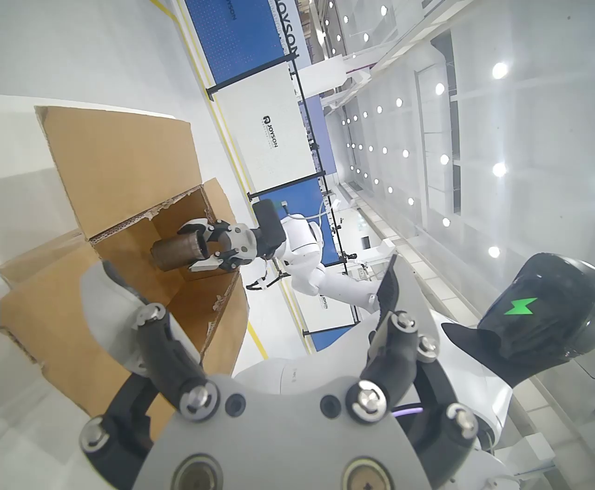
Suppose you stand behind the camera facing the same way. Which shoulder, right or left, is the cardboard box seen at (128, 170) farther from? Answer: Right
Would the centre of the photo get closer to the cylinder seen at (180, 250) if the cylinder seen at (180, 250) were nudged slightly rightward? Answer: Yes
